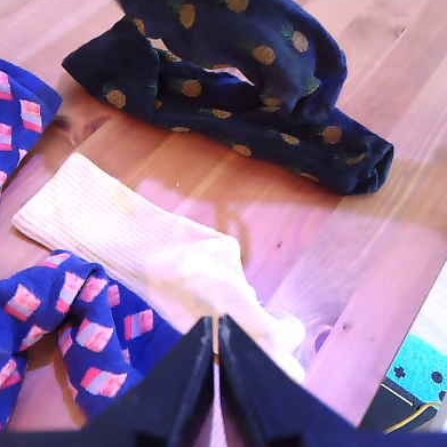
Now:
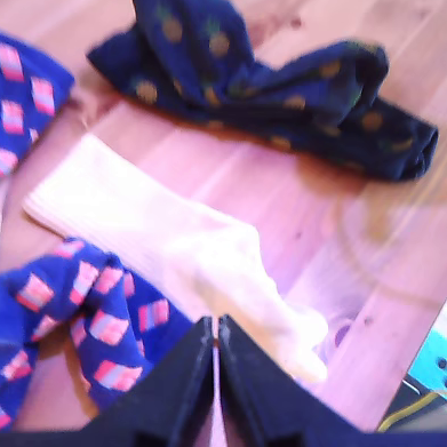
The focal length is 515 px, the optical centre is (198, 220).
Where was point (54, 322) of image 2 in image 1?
[42, 332]
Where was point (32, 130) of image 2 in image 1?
[21, 150]
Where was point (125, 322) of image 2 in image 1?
[110, 330]
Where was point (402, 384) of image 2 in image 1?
[381, 387]
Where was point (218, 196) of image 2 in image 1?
[200, 208]
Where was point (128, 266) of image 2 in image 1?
[113, 277]
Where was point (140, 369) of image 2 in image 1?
[125, 376]
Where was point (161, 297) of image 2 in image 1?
[146, 307]
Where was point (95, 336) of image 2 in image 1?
[81, 344]
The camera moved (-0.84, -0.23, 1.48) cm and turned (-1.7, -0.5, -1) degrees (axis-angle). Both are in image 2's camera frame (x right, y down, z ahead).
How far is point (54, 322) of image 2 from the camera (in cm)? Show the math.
Match in image 1: (42, 332)
Lens distortion: small
With the camera's turn undone = (42, 332) rotated by (1.7, 0.5, 1) degrees = (46, 313)
Parallax in y = 313 − 322 = -9 px, too small to triangulate
Depth ≈ 27.4 cm
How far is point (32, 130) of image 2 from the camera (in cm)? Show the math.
Match in image 1: (21, 150)
Lens distortion: small
With the camera's turn undone = (21, 150) rotated by (1.7, 0.5, 1) degrees = (27, 132)
Parallax in x = 27 − 32 = -5 px, too small to triangulate
Depth ≈ 35.6 cm
